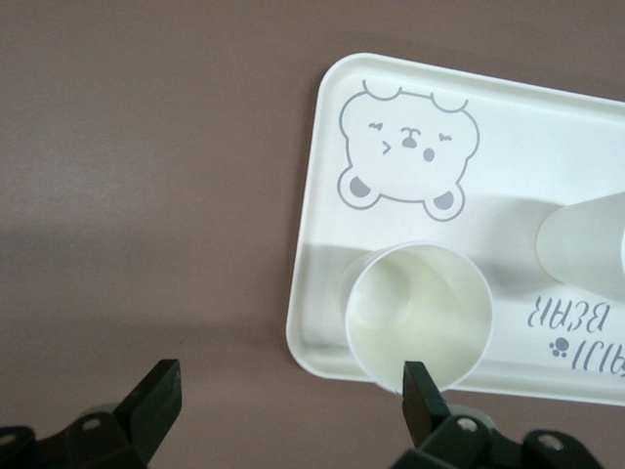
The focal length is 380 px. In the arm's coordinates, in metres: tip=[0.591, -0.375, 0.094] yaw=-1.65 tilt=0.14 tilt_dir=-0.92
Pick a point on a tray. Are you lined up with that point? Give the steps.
Tray: at (520, 150)
Where the gripper would land: (286, 332)
Gap right in the image ≈ 0.176 m
Gap up in the image ≈ 0.125 m
Image right, in the arm's axes = (cos(yaw), sin(yaw)) = (cos(-1.65), sin(-1.65)) = (-0.079, -0.997)
Image up, in the arm's axes = (-sin(yaw), cos(yaw)) = (0.997, -0.079)
Move = gap right × image right + gap up × image up = 0.176 × (-0.079, -0.997) + 0.125 × (0.997, -0.079) = (0.111, -0.185) m
Goal = tip + move = (0.591, -0.375) + (0.111, -0.185) = (0.702, -0.560) m
Length of the move = √(0.111² + (-0.185)²) = 0.216 m
Lined up (within 0.02 m)? 0.216 ≥ 0.02, so no
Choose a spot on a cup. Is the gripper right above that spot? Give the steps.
Cup: at (580, 238)
Where the gripper would land: (286, 332)
Gap right in the image ≈ 0.187 m
Gap up in the image ≈ 0.060 m
Image right, in the arm's axes = (cos(yaw), sin(yaw)) = (cos(-1.65), sin(-1.65)) = (-0.079, -0.997)
Image up, in the arm's axes = (-sin(yaw), cos(yaw)) = (0.997, -0.079)
Move = gap right × image right + gap up × image up = 0.187 × (-0.079, -0.997) + 0.060 × (0.997, -0.079) = (0.045, -0.191) m
Goal = tip + move = (0.591, -0.375) + (0.045, -0.191) = (0.636, -0.566) m
Length of the move = √(0.045² + (-0.191)²) = 0.196 m
Lined up (within 0.02 m)? 0.196 ≥ 0.02, so no
